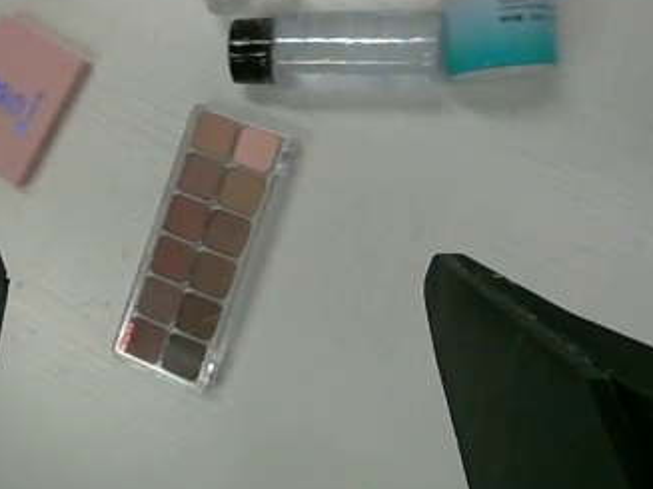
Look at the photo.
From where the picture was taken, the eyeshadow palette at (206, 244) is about 0.370 meters away.
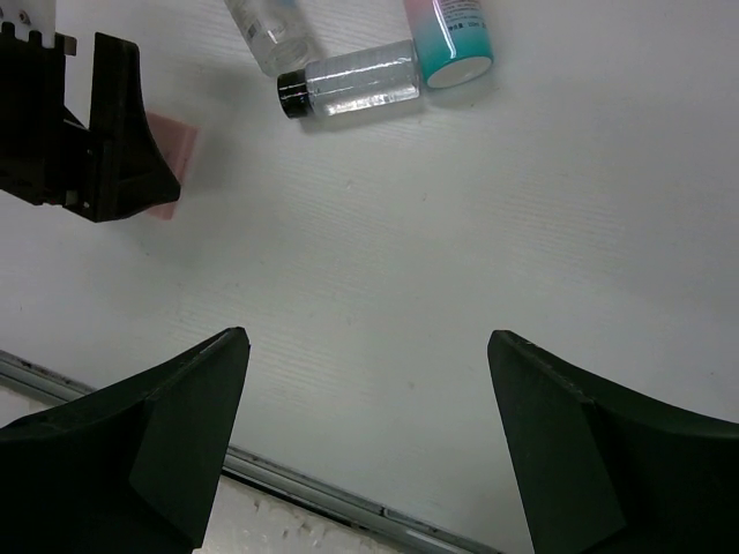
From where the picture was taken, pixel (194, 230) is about 0.343 meters away.
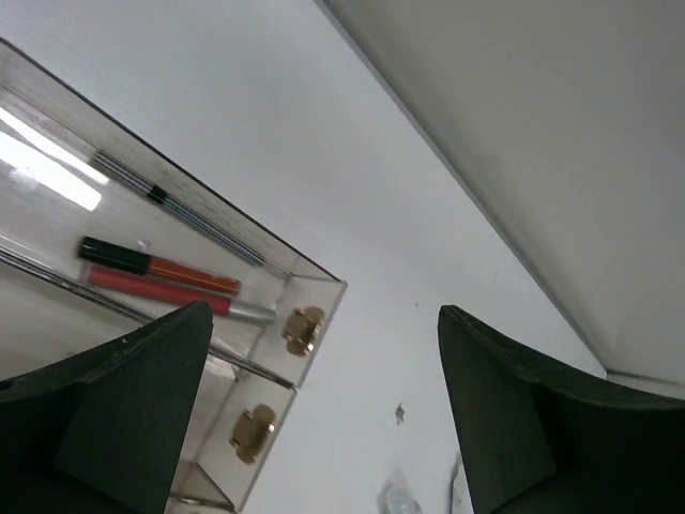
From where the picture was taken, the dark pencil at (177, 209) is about 0.268 meters away.
